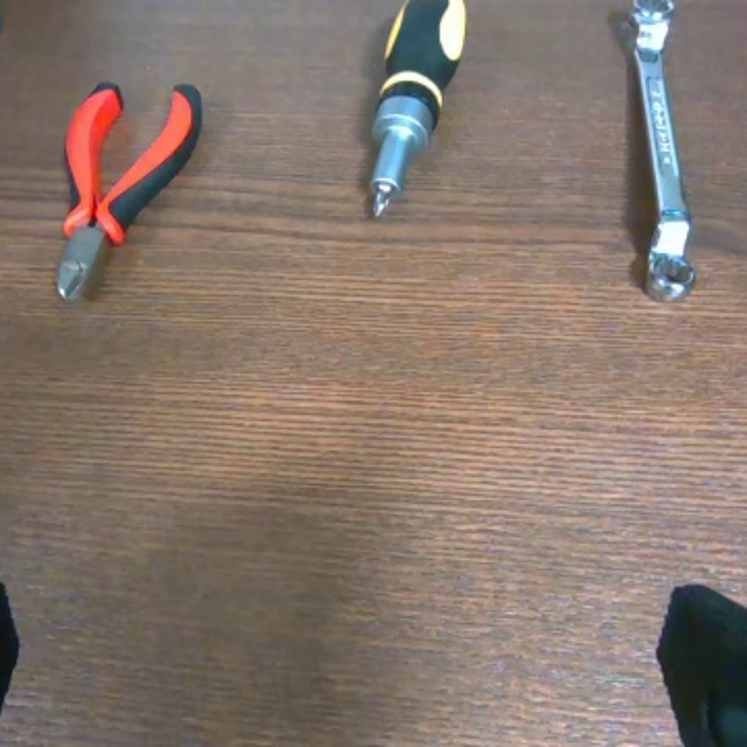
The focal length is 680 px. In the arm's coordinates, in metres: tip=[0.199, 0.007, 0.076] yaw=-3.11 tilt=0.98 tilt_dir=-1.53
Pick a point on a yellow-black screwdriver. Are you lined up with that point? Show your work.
Yellow-black screwdriver: at (411, 84)
Going straight down, the gripper lands at: (344, 694)
Error right in the image ≈ 0.027 m
Error up in the image ≈ 0.209 m
Image right, in the arm's axes = (cos(yaw), sin(yaw)) = (cos(-3.11), sin(-3.11)) = (-1.000, -0.032)
Image up, in the arm's axes = (-sin(yaw), cos(yaw)) = (0.032, -1.000)
Move = error right · image right + error up · image up = 0.027 · (-1.000, -0.032) + 0.209 · (0.032, -1.000) = (-0.020, -0.210) m
Target = tip + move = (0.199, 0.007) + (-0.020, -0.210) = (0.179, -0.203) m
Distance to move = √((-0.020)² + (-0.210)²) = 0.211 m
Lined up (within 0.02 m)? 0.211 ≥ 0.02, so no
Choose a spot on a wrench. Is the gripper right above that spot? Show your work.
Wrench: at (658, 144)
Going straight down, the gripper lands at: (344, 694)
Error right in the image ≈ 0.123 m
Error up in the image ≈ 0.194 m
Image right, in the arm's axes = (cos(yaw), sin(yaw)) = (cos(-3.11), sin(-3.11)) = (-1.000, -0.032)
Image up, in the arm's axes = (-sin(yaw), cos(yaw)) = (0.032, -1.000)
Move = error right · image right + error up · image up = 0.123 · (-1.000, -0.032) + 0.194 · (0.032, -1.000) = (-0.117, -0.198) m
Target = tip + move = (0.199, 0.007) + (-0.117, -0.198) = (0.082, -0.191) m
Distance to move = √((-0.117)² + (-0.198)²) = 0.230 m
Lined up (within 0.02 m)? 0.230 ≥ 0.02, so no
